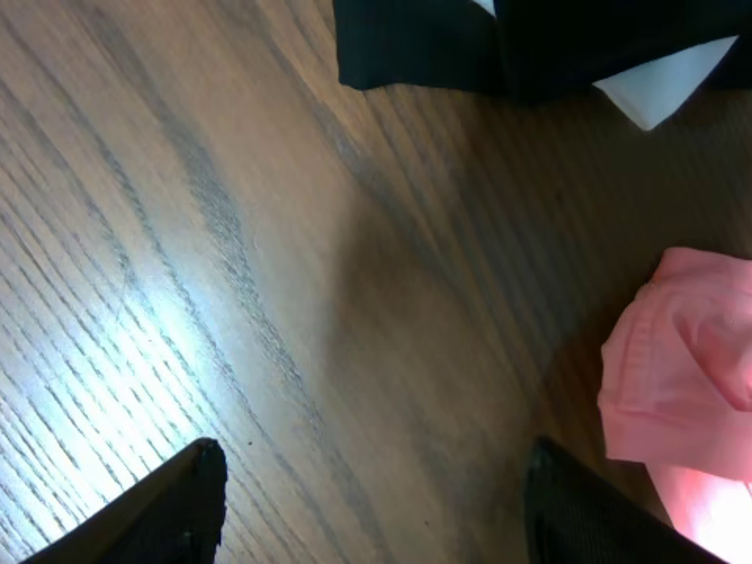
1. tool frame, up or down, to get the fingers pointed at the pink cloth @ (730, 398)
down
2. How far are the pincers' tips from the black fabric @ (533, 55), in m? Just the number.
0.096
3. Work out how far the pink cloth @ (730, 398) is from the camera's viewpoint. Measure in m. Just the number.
0.185
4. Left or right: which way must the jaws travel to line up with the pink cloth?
right
